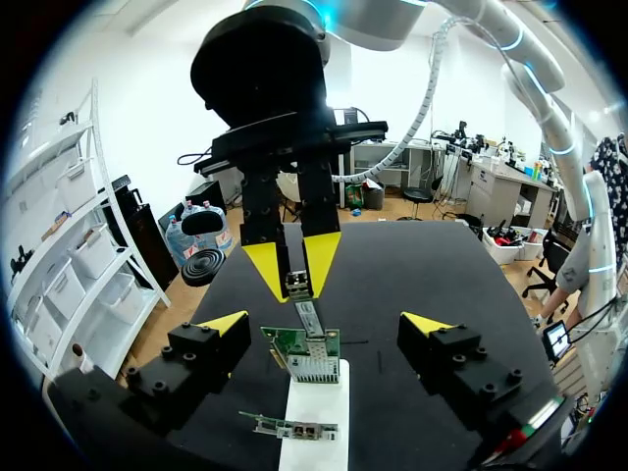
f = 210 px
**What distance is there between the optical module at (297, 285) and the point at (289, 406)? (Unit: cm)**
20.6 cm.

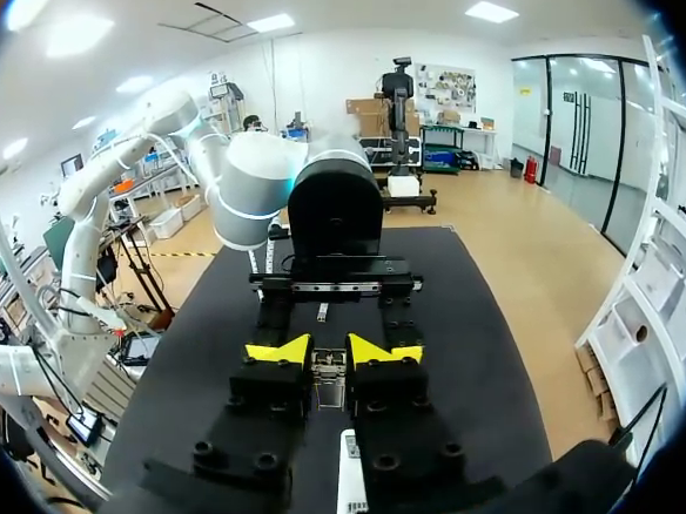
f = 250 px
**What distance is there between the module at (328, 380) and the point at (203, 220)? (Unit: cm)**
313.1 cm.

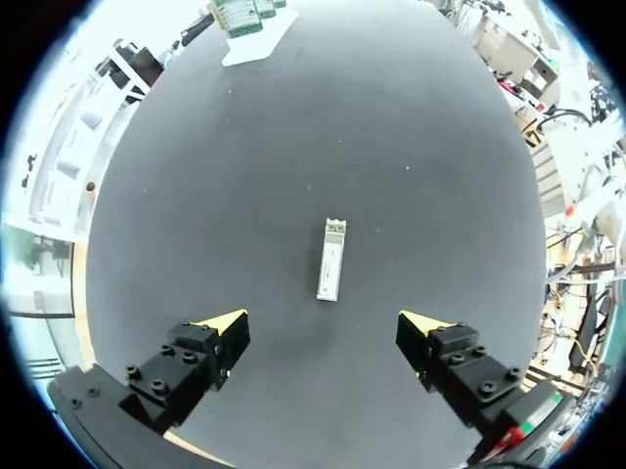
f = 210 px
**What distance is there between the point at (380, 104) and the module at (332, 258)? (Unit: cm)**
16.0 cm.

